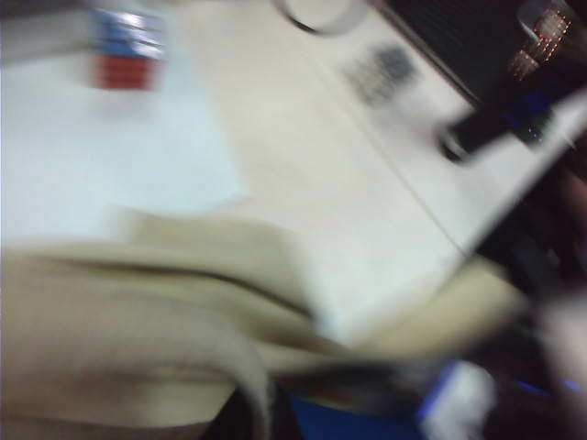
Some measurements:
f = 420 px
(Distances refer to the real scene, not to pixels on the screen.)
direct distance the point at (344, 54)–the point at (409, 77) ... 4 inches.
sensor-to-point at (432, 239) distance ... 23 inches.
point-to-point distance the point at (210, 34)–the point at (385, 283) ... 15 inches.
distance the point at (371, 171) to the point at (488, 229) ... 8 inches.
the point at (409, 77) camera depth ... 23 inches.
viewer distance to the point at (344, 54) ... 25 inches.
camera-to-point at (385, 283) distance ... 21 inches.
